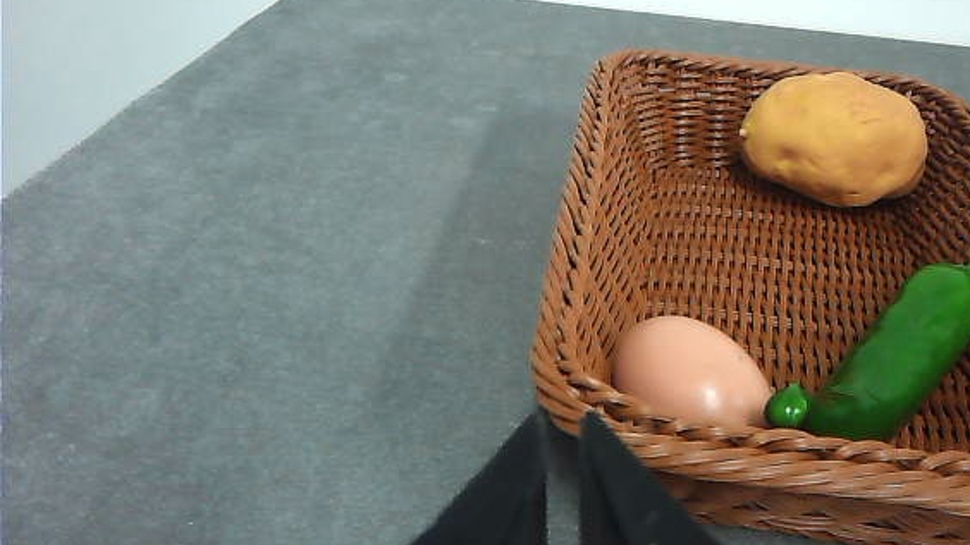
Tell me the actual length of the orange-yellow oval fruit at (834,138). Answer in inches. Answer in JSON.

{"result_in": 3.6}

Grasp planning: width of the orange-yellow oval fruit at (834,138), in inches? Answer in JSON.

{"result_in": 2.4}

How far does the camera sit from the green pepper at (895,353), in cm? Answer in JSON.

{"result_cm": 26.8}

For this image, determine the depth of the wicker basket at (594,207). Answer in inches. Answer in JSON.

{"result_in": 11.7}

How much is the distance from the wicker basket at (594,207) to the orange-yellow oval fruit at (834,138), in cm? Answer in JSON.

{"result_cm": 13.8}

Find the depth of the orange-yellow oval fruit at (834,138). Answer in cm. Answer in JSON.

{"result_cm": 36.6}

